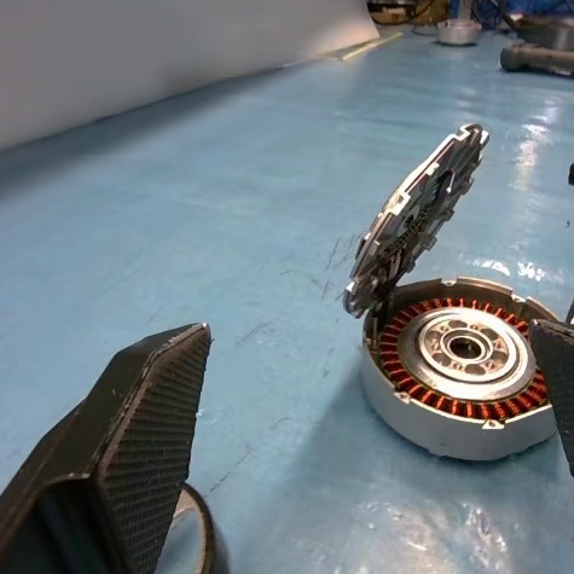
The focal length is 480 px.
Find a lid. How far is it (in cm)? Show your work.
Location: (418, 208)
Opposite edges: (350, 312), (475, 125)
Size in pixels = sqrt((475 - 350)**2 + (312 - 125)**2) = 225 px
Real size ~ 8.8 cm
Depth = focal length * real size / size in pixels = 480 * 8.8 / 225 = 18.8 cm
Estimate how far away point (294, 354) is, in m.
0.250
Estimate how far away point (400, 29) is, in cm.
122.3
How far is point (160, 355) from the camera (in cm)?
8.0
